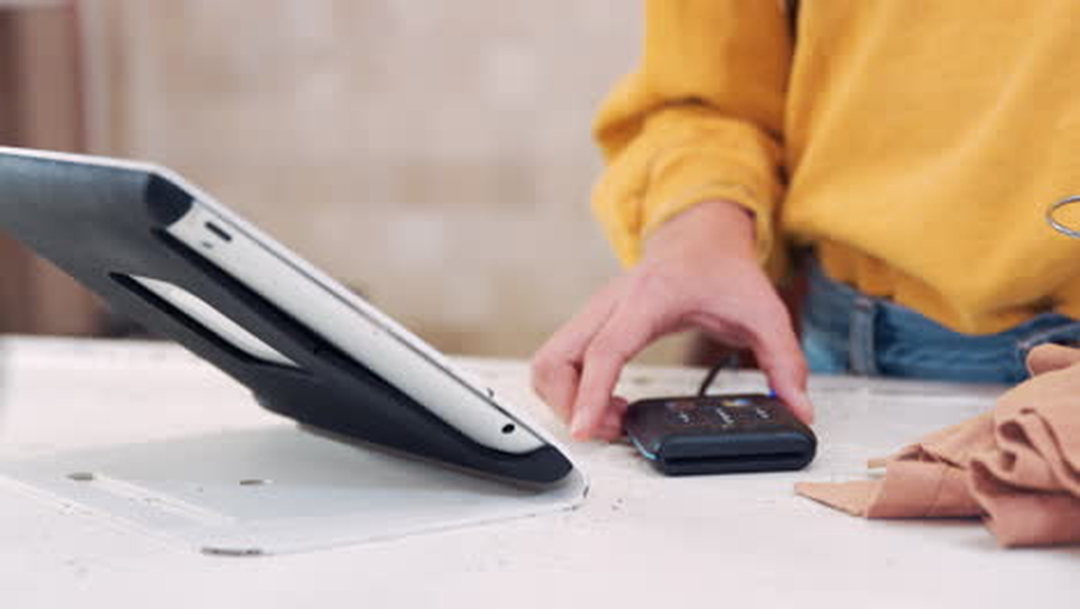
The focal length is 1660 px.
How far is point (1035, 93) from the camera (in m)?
0.73
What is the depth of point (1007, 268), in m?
0.74
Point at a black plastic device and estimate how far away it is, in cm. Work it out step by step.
Pixel: (718, 434)
Edge pixels: (626, 427), (815, 441)
Apparent size = √((815 − 626)² + (441 − 427)²) = 190 px
Real size ≈ 7.5 cm
Distance from the camera = focal length × real size / apparent size = 1660 × 7.5 / 190 = 65.5 cm
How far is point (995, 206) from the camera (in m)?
0.76
